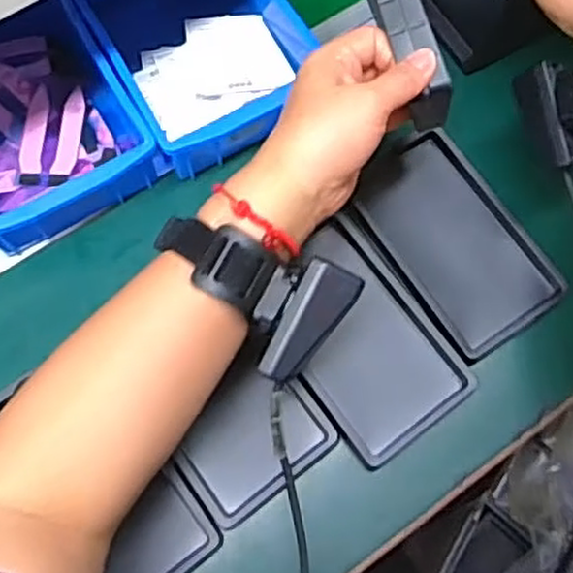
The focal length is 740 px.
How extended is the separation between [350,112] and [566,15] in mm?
182

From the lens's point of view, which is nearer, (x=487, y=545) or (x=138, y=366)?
(x=138, y=366)

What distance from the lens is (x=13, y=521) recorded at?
0.338m

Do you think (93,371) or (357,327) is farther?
(357,327)

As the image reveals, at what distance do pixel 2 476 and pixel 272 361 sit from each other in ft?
0.453

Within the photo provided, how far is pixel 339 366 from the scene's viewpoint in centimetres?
50.5

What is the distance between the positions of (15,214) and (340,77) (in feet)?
0.750

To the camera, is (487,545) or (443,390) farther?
(487,545)

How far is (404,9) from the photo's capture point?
0.406 metres

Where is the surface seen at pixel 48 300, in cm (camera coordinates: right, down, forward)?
(-16.4, 0.8, 51.5)

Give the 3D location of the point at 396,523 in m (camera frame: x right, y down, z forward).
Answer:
(0.071, 0.152, 0.495)

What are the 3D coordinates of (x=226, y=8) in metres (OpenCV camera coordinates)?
(-0.047, -0.219, 0.563)

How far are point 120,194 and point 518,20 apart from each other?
0.323 meters

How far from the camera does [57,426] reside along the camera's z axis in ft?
1.142

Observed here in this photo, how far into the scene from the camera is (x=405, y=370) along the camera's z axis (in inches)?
20.09

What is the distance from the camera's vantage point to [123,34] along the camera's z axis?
0.552 meters

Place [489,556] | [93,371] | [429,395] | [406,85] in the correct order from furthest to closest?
[489,556], [429,395], [406,85], [93,371]

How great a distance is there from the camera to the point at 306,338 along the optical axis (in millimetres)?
393

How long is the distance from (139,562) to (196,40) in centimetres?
36.8

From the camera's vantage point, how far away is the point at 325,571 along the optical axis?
475 millimetres

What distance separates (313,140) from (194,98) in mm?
196

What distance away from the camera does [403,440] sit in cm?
48.8

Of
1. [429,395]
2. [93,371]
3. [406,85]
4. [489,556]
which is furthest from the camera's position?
[489,556]
